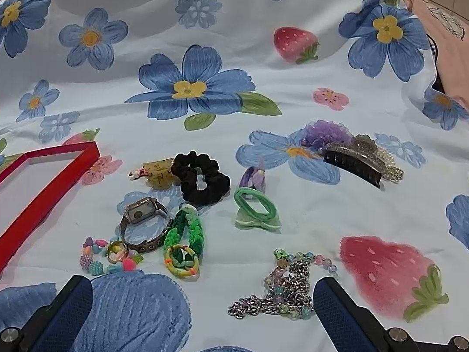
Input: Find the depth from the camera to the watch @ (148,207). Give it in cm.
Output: 29.6
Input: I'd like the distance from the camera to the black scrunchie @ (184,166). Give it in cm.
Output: 33.3
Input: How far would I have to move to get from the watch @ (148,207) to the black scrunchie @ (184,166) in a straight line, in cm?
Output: 7.3
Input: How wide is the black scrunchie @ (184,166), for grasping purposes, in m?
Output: 0.050
